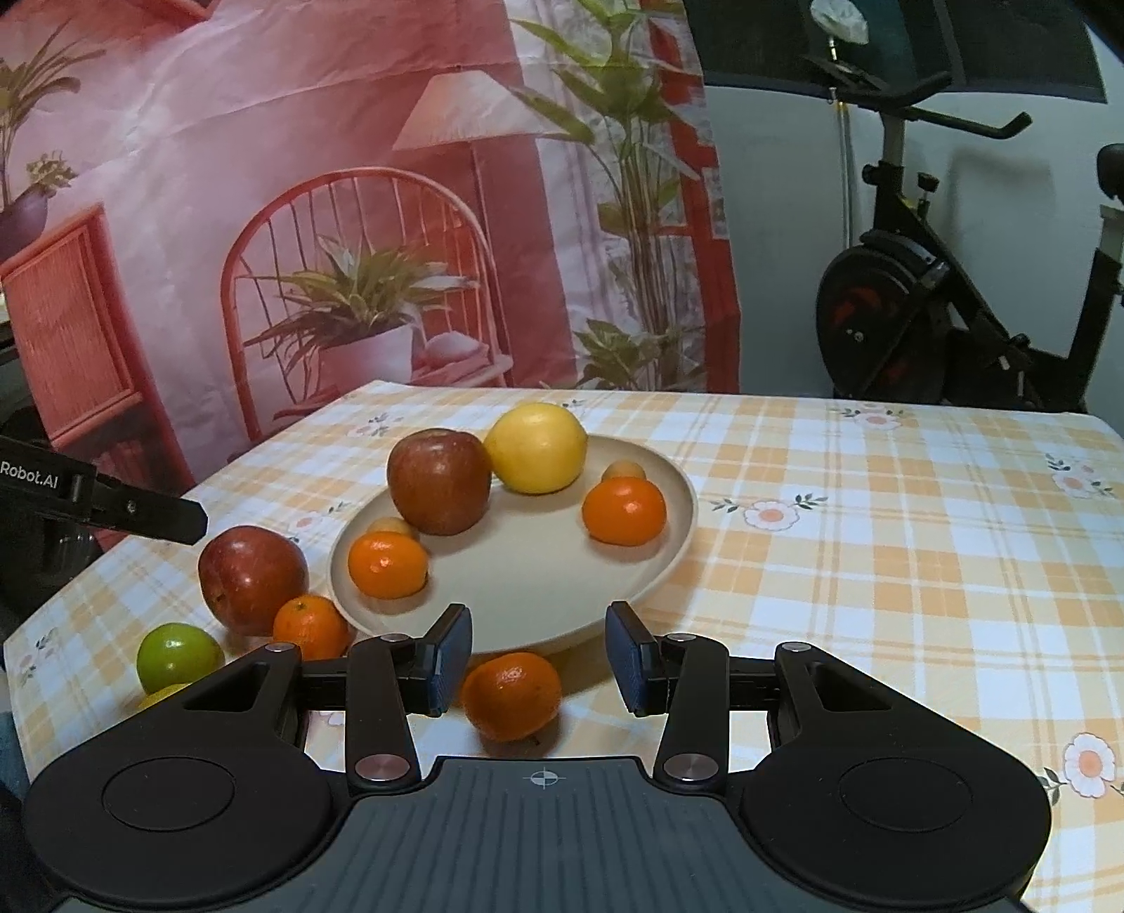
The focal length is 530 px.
For this image, determine the depth of the plate. Round it. Write numbers in words.
Answer:
Twenty-six centimetres
Would the tangerine at <622, 508> make it through a 3 centimetres-wide passage?
Answer:
No
Can you tell me whether the apple at <251, 569> or the lemon at <536, 445> is closer to the camera?
Answer:
The apple
Report the depth value at the exercise bike. Round it. Write numbers in words.
Answer:
One hundred one centimetres
